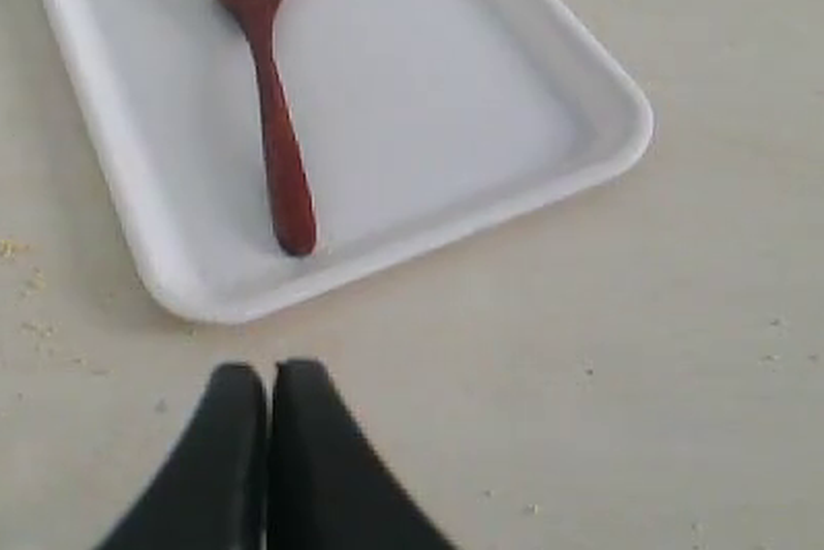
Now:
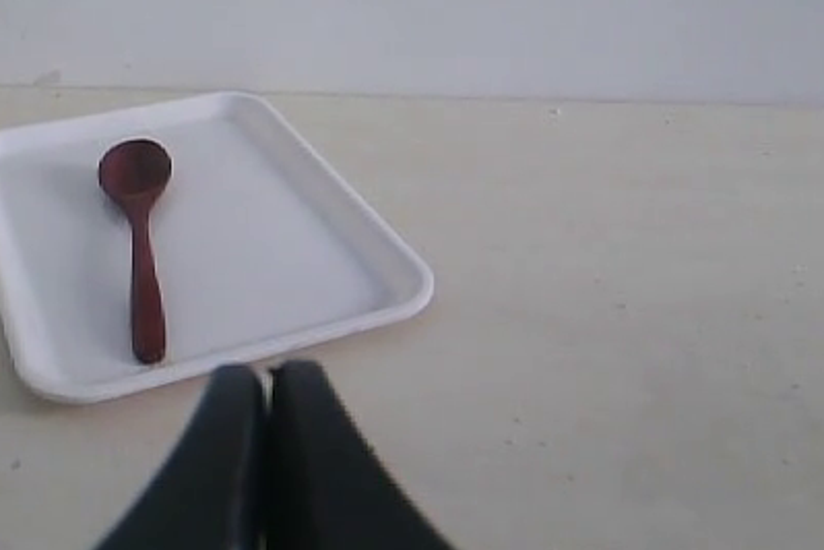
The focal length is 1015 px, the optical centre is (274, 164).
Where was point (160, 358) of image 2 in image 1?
[310, 249]
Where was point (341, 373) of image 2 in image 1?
[534, 262]
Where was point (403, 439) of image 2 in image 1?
[628, 358]
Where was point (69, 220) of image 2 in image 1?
[175, 37]
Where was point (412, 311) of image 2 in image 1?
[624, 165]
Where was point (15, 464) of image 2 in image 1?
[160, 408]
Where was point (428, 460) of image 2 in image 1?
[663, 389]
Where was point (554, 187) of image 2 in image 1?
out of view
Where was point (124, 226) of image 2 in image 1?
[243, 48]
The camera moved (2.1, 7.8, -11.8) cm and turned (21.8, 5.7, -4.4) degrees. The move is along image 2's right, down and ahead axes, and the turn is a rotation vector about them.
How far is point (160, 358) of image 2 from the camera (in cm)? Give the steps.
Same point in image 1: (310, 249)
Lens distortion: small
Corrected for the turn = (310, 249) rotated by (-21.8, -5.7, 4.4) degrees = (182, 671)
Shift in y = 671 − 358 = 313 px
Pixels from centre = 671 − 164 = 507 px
Depth = (focal length × move down − pixels from centre × move ahead) / shift = (1015 × 7.8 − 507 × (-11.8)) / 313 = (7917 − (-5982.6)) / 313 = 13899.6 / 313 = 44.4 cm
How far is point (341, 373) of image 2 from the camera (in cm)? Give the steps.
Same point in image 1: (534, 262)
Lens distortion: small
Corrected for the turn = (534, 262) rotated by (-21.8, -5.7, 4.4) degrees = (428, 700)
Shift in y = 700 − 373 = 327 px
Pixels from centre = 700 − 164 = 536 px
Depth = (focal length × move down − pixels from centre × move ahead) / shift = (1015 × 7.8 − 536 × (-11.8)) / 327 = (7917 − (-6324.8)) / 327 = 14241.8 / 327 = 43.6 cm
